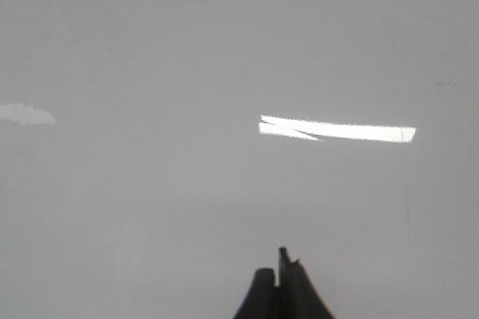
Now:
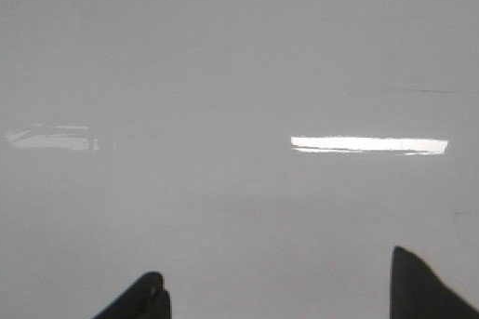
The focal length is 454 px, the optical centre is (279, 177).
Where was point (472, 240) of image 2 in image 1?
[442, 110]
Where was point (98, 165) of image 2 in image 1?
[22, 17]
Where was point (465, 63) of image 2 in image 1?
out of view
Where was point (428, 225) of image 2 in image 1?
[396, 93]
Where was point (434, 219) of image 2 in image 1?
[403, 86]
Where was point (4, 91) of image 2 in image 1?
out of view
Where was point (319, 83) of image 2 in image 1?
out of view
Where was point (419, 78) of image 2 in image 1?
out of view
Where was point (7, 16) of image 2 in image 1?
out of view
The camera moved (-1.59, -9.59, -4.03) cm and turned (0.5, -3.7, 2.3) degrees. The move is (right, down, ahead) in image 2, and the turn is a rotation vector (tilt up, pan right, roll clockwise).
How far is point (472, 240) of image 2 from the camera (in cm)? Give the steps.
In image 1: (442, 110)
Lens distortion: small
With the camera's turn undone = (442, 110) rotated by (-0.5, 3.7, -2.3) degrees = (473, 105)
Shift in y = 105 - 240 = -135 px
Pixels from centre = 105 - 177 = -72 px
Depth = (focal length * move down - pixels from centre * move ahead) / shift = (454 * (-9.59) - (-72) * (-4.03)) / (-135) = (-4353.86 - 290.16) / (-135) = -4644.02 / (-135) = 34.4 cm
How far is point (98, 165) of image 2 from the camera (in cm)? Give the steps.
In image 1: (22, 17)
Lens distortion: small
With the camera's turn undone = (22, 17) rotated by (-0.5, 3.7, -2.3) degrees = (54, 36)
Shift in y = 36 - 165 = -129 px
Pixels from centre = 36 - 177 = -141 px
Depth = (focal length * move down - pixels from centre * move ahead) / shift = (454 * (-9.59) - (-141) * (-4.03)) / (-129) = (-4353.86 - 568.23) / (-129) = -4922.09 / (-129) = 38.2 cm
